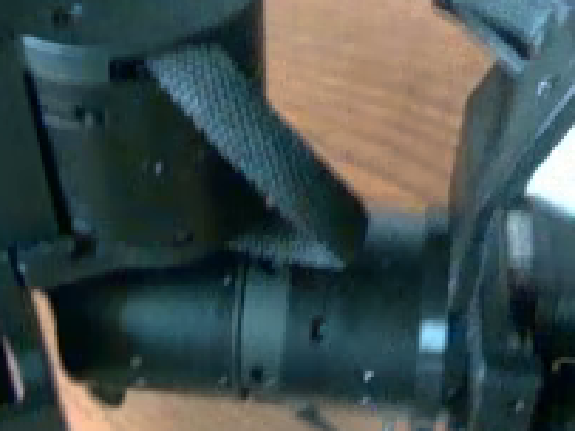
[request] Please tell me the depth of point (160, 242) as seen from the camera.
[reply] 20.7 cm
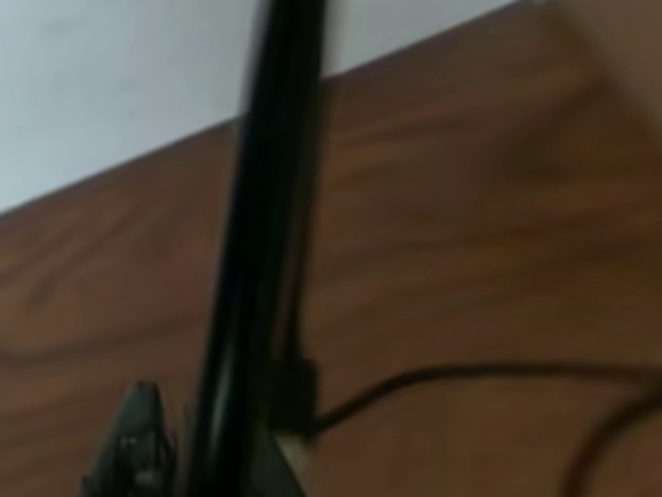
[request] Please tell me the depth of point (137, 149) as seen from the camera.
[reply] 44.8 cm
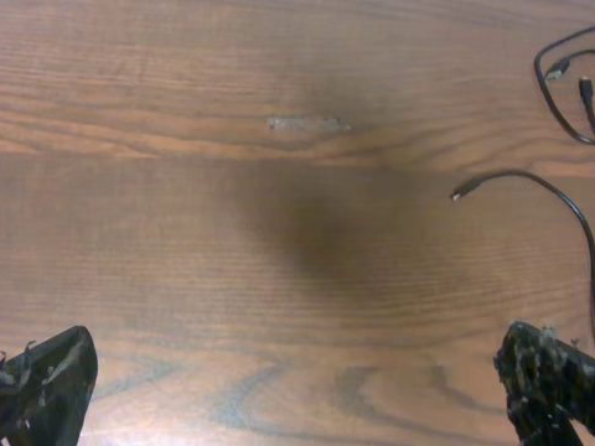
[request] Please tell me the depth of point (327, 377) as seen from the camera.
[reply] 32.1 cm
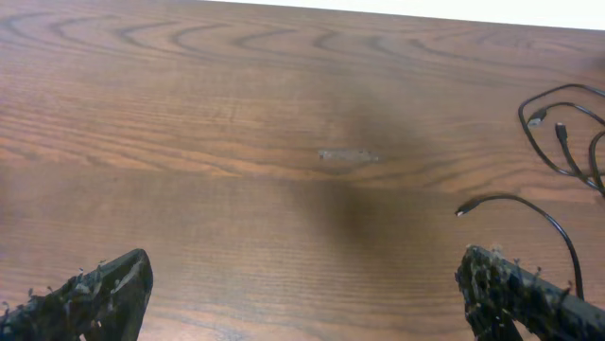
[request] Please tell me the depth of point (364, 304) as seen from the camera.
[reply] 33.4 cm
